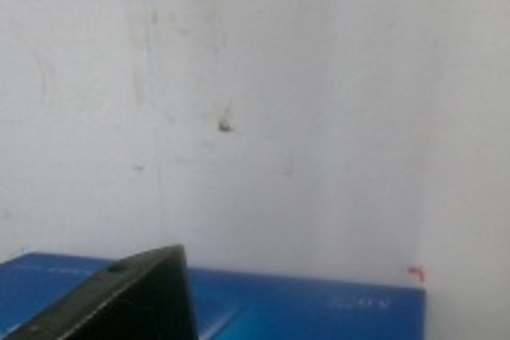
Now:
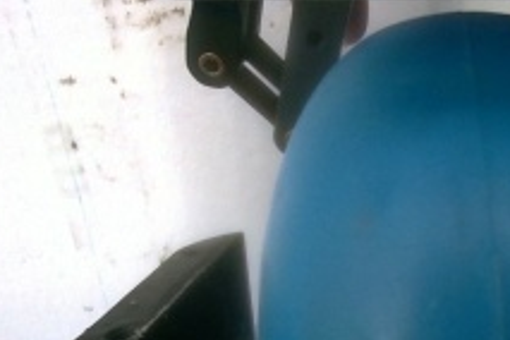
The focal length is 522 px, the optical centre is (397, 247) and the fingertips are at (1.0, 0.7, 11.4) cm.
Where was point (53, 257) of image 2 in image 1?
[112, 109]
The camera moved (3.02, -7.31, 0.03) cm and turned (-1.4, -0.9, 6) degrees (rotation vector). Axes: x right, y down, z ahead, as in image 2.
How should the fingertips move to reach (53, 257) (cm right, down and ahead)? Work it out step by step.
Same point in image 1: (112, 109)
Lens distortion: small
Corrected for the turn = (112, 109) rotated by (1.4, 0.9, -6) degrees = (107, 127)
Disparity in y = 127 - 257 = -130 px
Pixels from centre = 127 - 247 = -120 px
Depth = (focal length * move down - pixels from centre * move ahead) / disparity = (522 * (-7.31) - (-120) * 0.03) / (-130) = (-3815.82 - (-3.6)) / (-130) = -3812.22 / (-130) = 29.3 cm
Right of the camera ~ -19.5 cm
Down from the camera ~ 0.6 cm
From the fingertips = (right, down, depth) - fingertips = (-19.5, 0.6, 29.3) - (1.0, 0.7, 11.4) = (-20.5, -0.1, 17.9) cm
If I closed now, would that point be between the fingertips? no
